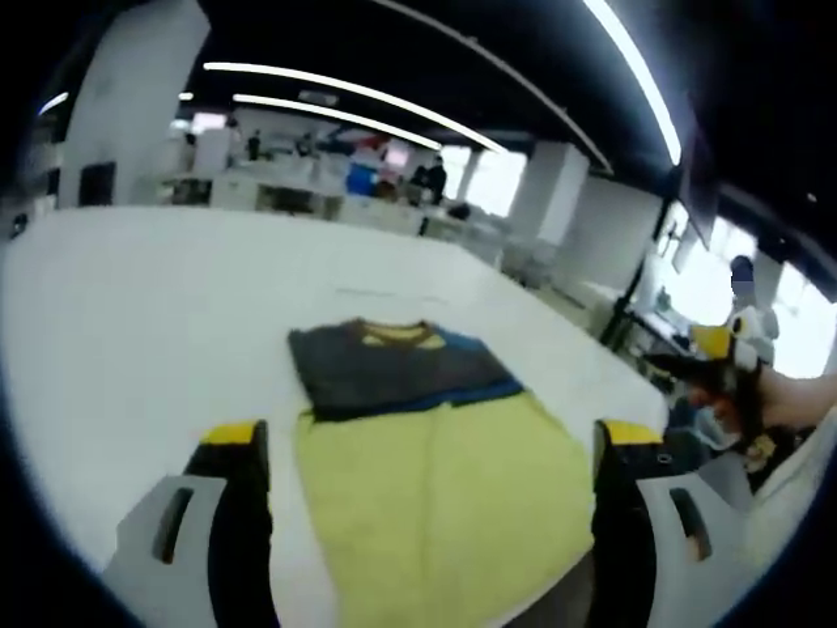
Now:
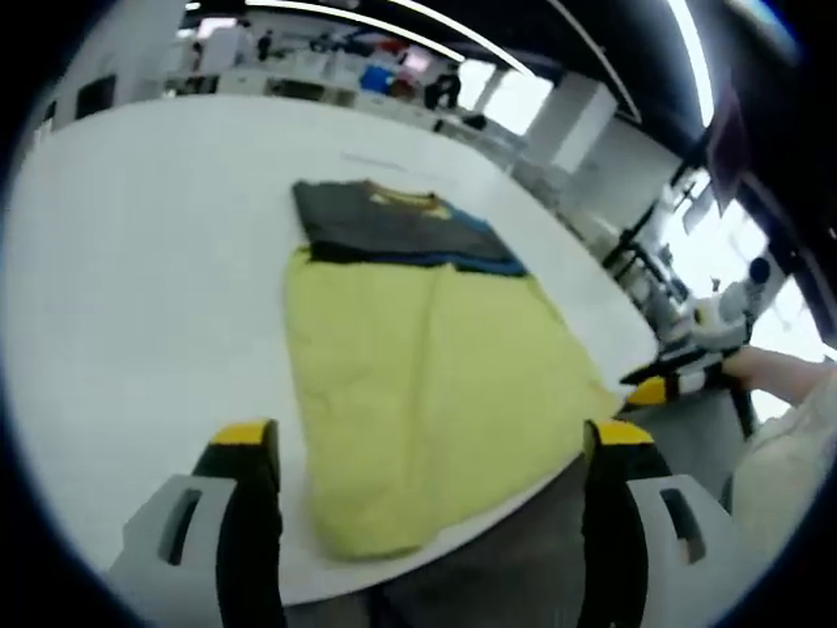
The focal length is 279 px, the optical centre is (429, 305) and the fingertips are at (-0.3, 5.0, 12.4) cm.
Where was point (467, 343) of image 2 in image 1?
[468, 480]
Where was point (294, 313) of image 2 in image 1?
[308, 476]
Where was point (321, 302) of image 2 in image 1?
[330, 464]
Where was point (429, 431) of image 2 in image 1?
[439, 569]
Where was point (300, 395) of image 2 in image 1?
[323, 550]
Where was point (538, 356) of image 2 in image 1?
[539, 475]
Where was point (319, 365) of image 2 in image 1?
[336, 524]
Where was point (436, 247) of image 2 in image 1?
[431, 387]
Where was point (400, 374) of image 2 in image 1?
[409, 524]
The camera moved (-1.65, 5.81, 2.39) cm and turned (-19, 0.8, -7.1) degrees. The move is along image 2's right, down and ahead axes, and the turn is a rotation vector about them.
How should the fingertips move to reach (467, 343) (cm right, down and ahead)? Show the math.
Same point in image 1: (468, 480)
Lens distortion: too large to triangulate
Depth by eye ≈ 25.7 cm
Right of the camera = (x − centre x) × depth / focal length = (467 − 429) × 25.7 / 279 = 3.5 cm
Down from the camera = (y − centre y) × depth / focal length = (343 − 305) × 25.7 / 279 = 3.5 cm
Offset = (right, down, depth) − fingertips = (3.5, 3.5, 25.7) − (-0.3, 5.0, 12.4) = (3.8, -1.5, 13.3) cm
If I closed now, would that point be between the fingertips? no
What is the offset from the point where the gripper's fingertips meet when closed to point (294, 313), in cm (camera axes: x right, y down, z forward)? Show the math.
Same point in image 1: (308, 476)
Lens distortion: too large to triangulate
Depth by eye ≈ 19.4 cm
Right of the camera ≈ -10.2 cm
Down from the camera ≈ 0.6 cm
Offset = (right, down, depth) − fingertips = (-10.2, 0.6, 19.4) − (-0.3, 5.0, 12.4) = (-9.9, -4.4, 7.0) cm
If I closed now, would that point be between the fingertips? no
